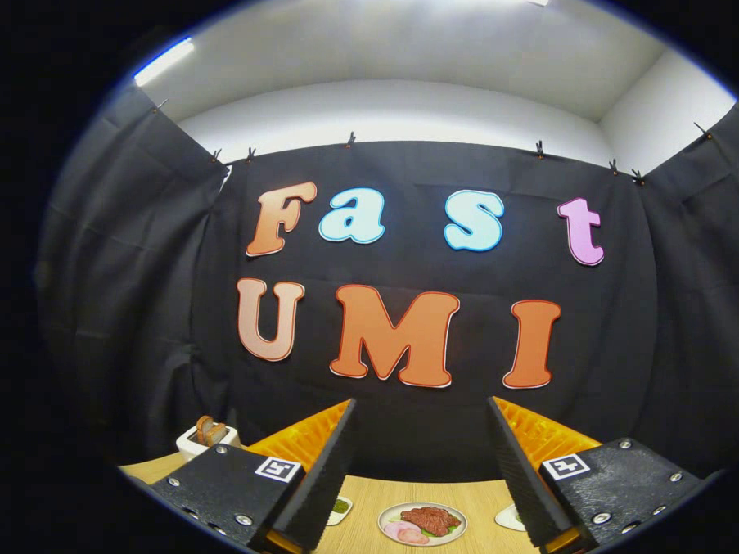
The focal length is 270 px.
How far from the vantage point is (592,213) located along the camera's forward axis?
0.672 metres

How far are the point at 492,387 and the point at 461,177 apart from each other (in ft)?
2.578

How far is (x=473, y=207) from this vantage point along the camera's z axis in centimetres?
77.8

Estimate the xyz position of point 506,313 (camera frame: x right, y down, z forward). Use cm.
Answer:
(38.5, 11.9, 67.9)

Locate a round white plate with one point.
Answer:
[388,523]

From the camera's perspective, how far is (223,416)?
35.60 inches

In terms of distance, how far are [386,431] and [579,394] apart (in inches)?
24.75

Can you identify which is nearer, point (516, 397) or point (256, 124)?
point (516, 397)

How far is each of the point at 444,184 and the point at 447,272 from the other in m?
0.356

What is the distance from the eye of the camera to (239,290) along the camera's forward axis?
92.5 cm

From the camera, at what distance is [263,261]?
92.4 centimetres

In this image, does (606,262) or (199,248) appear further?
(199,248)

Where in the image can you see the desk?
(467,495)

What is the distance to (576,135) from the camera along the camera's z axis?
0.992 metres

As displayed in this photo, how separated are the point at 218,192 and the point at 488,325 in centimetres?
126.1

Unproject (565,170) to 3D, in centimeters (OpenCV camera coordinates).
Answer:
(70.8, -48.8, 73.8)

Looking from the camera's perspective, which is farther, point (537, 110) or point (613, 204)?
point (537, 110)

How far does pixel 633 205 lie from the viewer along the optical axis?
0.631 meters

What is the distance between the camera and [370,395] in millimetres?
734
